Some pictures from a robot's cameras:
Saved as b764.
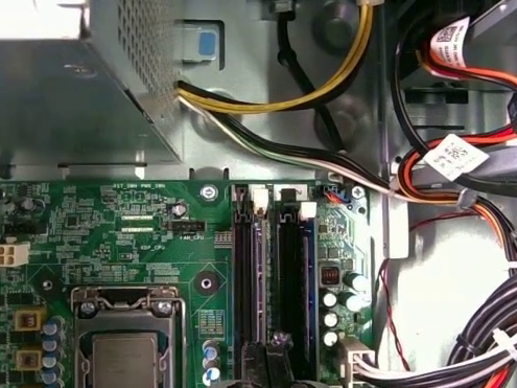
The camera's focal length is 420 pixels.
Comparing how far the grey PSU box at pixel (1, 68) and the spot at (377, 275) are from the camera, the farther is the spot at (377, 275).
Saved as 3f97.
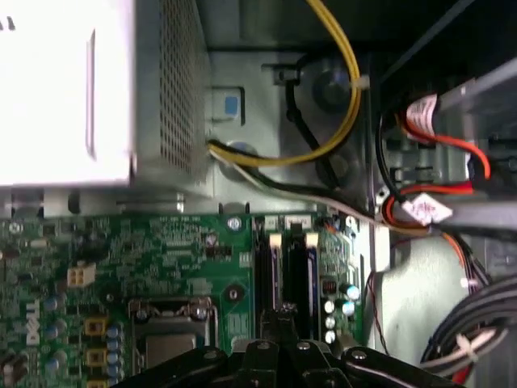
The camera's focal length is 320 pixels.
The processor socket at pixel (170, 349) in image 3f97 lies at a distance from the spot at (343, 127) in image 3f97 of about 0.159 m.
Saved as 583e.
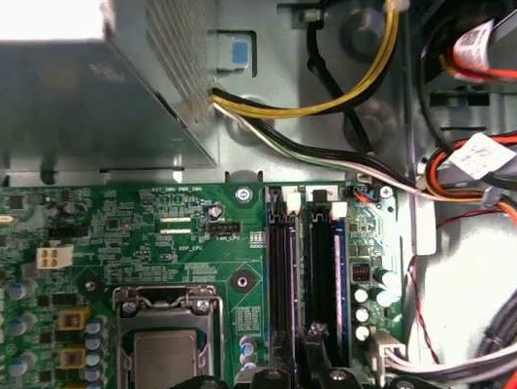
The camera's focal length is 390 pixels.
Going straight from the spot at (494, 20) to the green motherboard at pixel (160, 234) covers 0.169 m.
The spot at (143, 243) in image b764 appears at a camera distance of 0.195 m.
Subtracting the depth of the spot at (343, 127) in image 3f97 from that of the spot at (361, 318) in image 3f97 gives 0.049 m.
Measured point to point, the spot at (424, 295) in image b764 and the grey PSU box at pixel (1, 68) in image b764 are 0.215 m apart.
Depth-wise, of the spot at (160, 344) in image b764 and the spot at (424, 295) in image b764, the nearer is the spot at (160, 344) in image b764.
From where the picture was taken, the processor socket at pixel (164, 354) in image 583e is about 0.185 m away.
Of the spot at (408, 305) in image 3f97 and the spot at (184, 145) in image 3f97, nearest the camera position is the spot at (184, 145) in image 3f97.
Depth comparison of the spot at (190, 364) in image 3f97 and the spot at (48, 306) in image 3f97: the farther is the spot at (48, 306) in image 3f97.
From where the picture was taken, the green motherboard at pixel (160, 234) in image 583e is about 0.194 m away.
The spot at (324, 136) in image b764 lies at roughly 0.216 m from the camera.
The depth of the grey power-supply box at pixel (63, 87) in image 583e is 0.075 m.
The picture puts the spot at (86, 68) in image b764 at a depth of 0.070 m.
